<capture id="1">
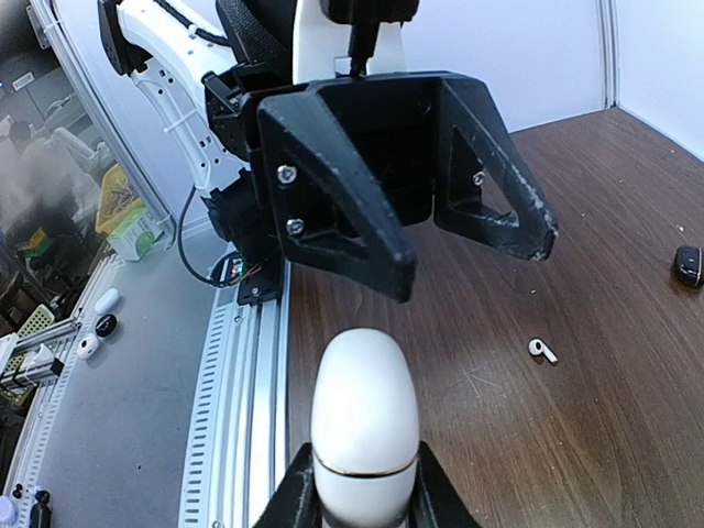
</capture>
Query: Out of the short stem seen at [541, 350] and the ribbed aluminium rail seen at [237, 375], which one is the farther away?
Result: the ribbed aluminium rail
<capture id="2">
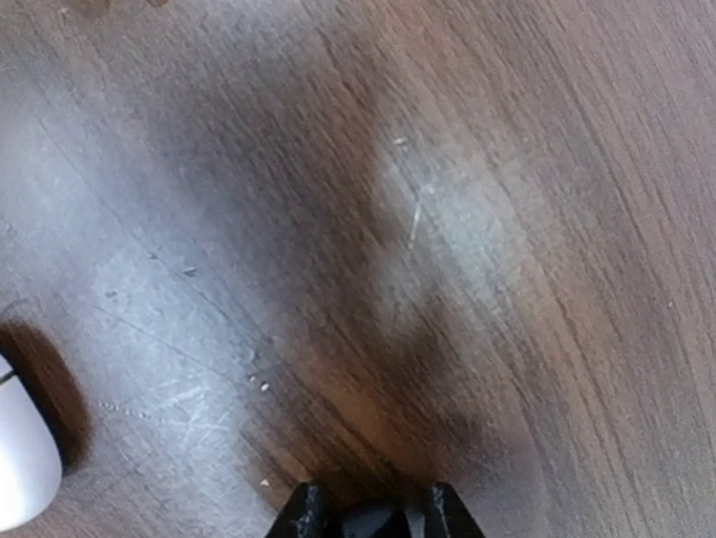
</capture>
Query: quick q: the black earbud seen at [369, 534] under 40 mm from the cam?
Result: no
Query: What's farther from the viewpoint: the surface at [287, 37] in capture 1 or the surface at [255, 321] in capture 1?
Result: the surface at [255, 321] in capture 1
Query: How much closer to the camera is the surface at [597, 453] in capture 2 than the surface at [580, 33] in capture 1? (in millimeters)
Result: 466 mm
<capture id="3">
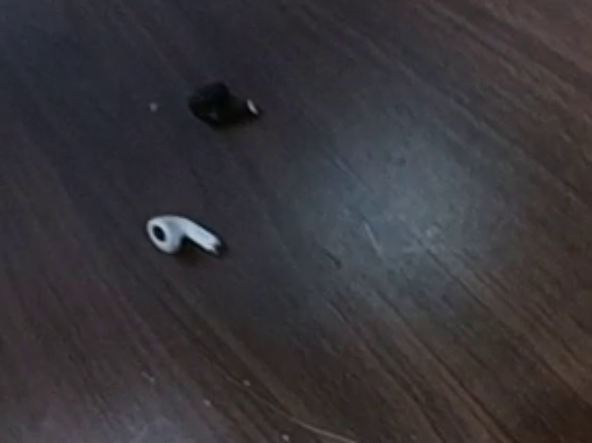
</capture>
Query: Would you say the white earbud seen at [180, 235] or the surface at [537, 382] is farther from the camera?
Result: the white earbud seen at [180, 235]
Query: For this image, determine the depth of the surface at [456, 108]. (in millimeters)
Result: around 250 mm
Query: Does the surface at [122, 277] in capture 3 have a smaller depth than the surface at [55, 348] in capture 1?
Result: yes
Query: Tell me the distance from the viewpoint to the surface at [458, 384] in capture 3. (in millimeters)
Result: around 212 mm
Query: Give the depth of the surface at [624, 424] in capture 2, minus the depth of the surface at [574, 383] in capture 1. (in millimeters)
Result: -194 mm
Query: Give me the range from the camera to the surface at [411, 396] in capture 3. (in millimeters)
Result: around 219 mm
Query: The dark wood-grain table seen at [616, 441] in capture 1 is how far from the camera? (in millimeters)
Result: around 235 mm
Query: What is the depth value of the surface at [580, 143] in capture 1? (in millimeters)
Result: around 550 mm
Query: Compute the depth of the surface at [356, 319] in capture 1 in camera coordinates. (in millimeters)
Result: around 432 mm
